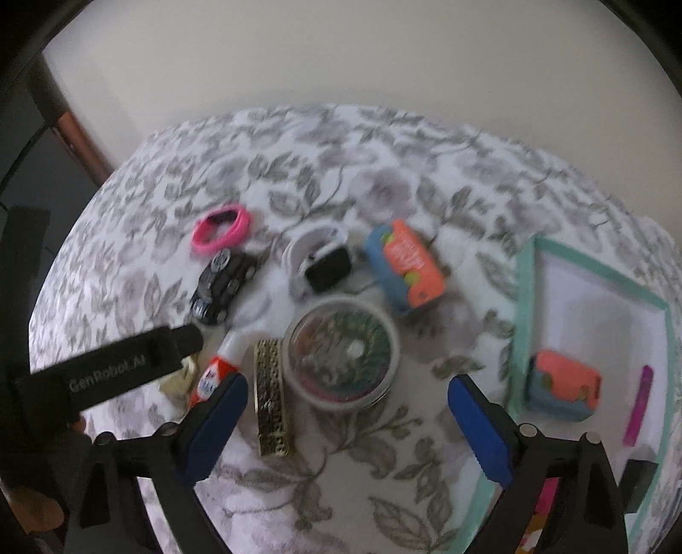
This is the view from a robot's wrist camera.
Question: How far is the surface at 318,367 from the surface at 327,327, in inches? A rough figure will do. Digits only.
Answer: 1

Question: Can you tell how far the surface at 318,367 is from the camera, in inches? A rough figure will do. Digits only.
Answer: 6

Question: What's the distance to the surface at 561,283 from the camera position, in inches? A rough figure will do. Digits only.
Answer: 7

Question: The surface at 275,413 to the surface at 301,108, how far, in inches? A rough figure will do. Digits only.
Answer: 17

Question: Find the distance between the surface at 394,208 and the surface at 561,283. Use inches. A rough figure will do. Digits only.
Answer: 7

Question: Which is closest to the camera between the surface at 394,208 and the surface at 327,327?
Answer: surface at 327,327

Question: I want to know how far the surface at 275,413 is from the camera. Use inches. A rough figure will do. Digits only.
Answer: 6

